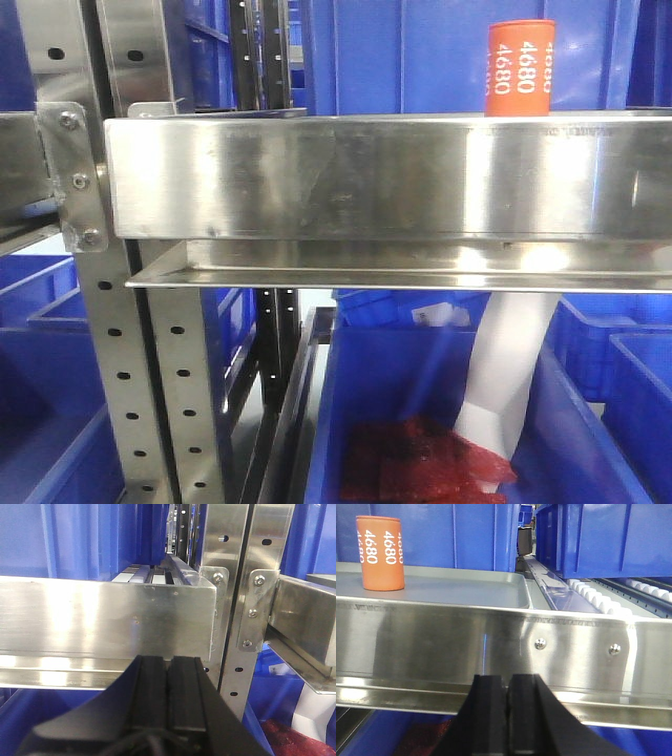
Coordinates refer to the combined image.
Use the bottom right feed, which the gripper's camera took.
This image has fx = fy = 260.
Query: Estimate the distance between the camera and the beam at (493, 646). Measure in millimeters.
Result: Maybe 209 millimetres.
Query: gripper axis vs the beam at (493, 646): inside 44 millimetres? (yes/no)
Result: Yes
